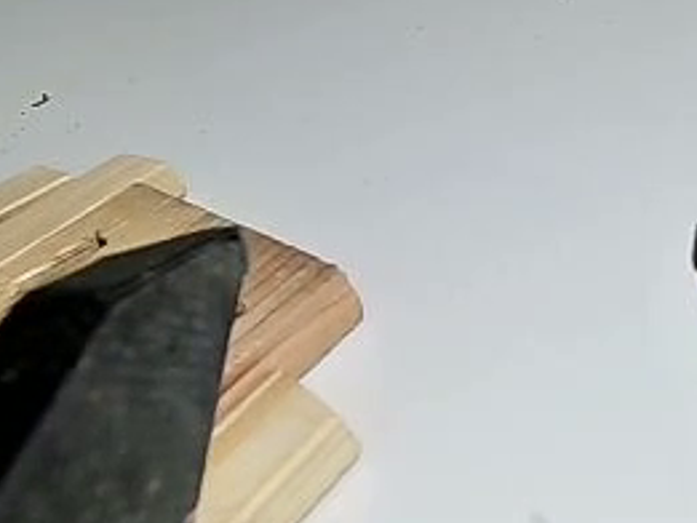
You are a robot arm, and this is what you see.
<question>closest to cam between the spot at [383, 94] and the spot at [217, 33]?</question>
<answer>The spot at [383, 94]</answer>
<question>How far from the camera would you say the spot at [113, 518] is?</question>
<answer>7.7 centimetres</answer>
<question>Camera-wise, the spot at [70, 140] or the spot at [276, 188], which is closer?</question>
<answer>The spot at [276, 188]</answer>
<question>Find the depth of the spot at [612, 198].</question>
<answer>30.3 centimetres</answer>
<question>Find the distance between the spot at [676, 44] and the camera.</question>
<answer>38.2 centimetres</answer>
<question>What's the 3D distance the spot at [612, 198] to the spot at [217, 33]?</question>
<answer>33.6 centimetres</answer>
<question>Estimate the real-world distance between the spot at [676, 44] and the spot at [70, 140].</question>
<answer>32.8 centimetres</answer>
